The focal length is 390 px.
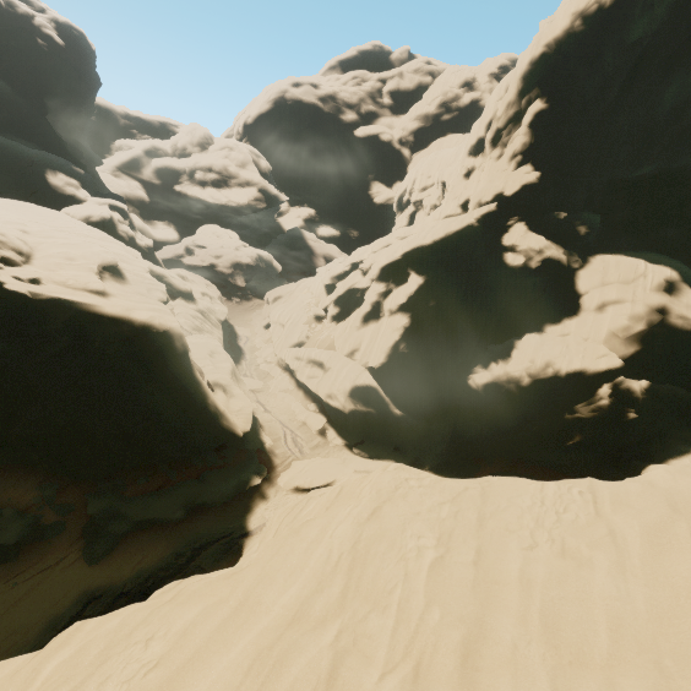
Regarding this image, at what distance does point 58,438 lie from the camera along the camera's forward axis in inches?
763

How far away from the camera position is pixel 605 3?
30139mm

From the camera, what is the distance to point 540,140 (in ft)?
112

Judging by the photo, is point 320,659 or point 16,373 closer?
point 320,659

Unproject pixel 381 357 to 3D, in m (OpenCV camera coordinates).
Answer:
(3.00, 0.93, 32.87)

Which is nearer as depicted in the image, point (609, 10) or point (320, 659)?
point (320, 659)

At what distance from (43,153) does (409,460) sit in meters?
51.9

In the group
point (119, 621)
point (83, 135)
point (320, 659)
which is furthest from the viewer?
point (83, 135)

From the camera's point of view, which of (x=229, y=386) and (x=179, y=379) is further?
(x=229, y=386)

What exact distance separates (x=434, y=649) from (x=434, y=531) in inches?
129

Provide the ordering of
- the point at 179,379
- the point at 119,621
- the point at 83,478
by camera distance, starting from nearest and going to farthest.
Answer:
the point at 119,621 < the point at 83,478 < the point at 179,379

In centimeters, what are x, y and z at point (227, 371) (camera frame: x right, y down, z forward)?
(-924, 202, 3051)

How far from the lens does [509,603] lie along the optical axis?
320 inches

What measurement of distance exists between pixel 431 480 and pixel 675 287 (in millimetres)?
26540

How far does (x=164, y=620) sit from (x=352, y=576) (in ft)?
14.5

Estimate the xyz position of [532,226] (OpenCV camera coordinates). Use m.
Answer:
(15.75, -10.13, 33.10)

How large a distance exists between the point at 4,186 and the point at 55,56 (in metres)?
27.3

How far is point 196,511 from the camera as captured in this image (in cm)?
2245

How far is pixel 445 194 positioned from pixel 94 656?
4760 cm

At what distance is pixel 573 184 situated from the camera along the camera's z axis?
3462cm

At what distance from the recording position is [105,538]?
19757mm

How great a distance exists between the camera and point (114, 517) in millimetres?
20394

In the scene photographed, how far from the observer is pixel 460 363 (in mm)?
31322
